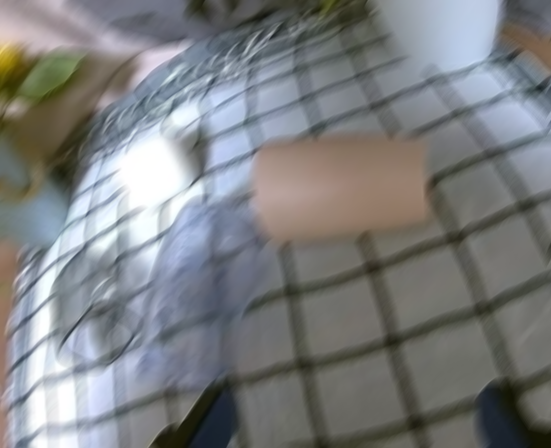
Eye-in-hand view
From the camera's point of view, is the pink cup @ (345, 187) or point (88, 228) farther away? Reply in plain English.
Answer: From the camera's viewpoint, the farther of point (88, 228) and the pink cup @ (345, 187) is point (88, 228).
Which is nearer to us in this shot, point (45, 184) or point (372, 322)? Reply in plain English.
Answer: Between point (45, 184) and point (372, 322), the one more in the foreground is point (372, 322).
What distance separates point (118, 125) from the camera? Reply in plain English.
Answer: The distance between the lens and point (118, 125) is 51.5 centimetres.
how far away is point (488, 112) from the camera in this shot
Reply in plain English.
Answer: The depth of point (488, 112) is 27.5 centimetres.
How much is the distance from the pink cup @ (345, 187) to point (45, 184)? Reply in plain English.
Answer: Taking depth into account, the pink cup @ (345, 187) and point (45, 184) are 41.7 centimetres apart.
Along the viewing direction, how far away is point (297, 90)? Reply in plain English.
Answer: Point (297, 90) has a depth from the camera of 39.4 centimetres.
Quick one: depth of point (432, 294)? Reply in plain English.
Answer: The image puts point (432, 294) at a depth of 21.8 centimetres.
